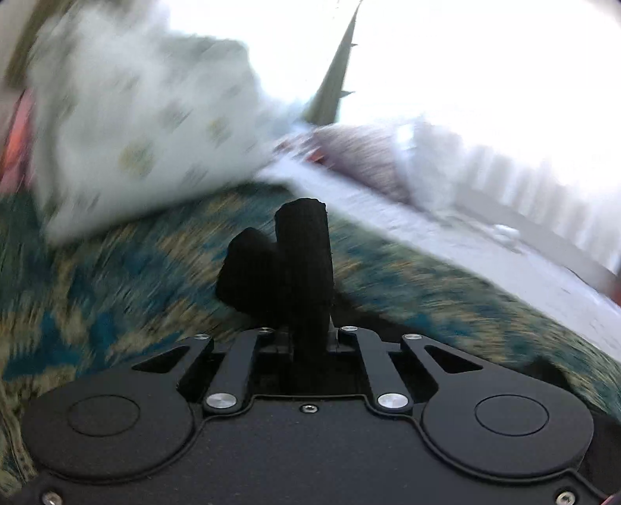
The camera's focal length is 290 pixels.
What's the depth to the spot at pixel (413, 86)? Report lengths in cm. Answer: 140.9 cm
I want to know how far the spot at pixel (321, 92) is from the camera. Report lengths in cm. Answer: 146.2 cm
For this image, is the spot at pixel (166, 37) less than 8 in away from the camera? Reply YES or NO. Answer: NO
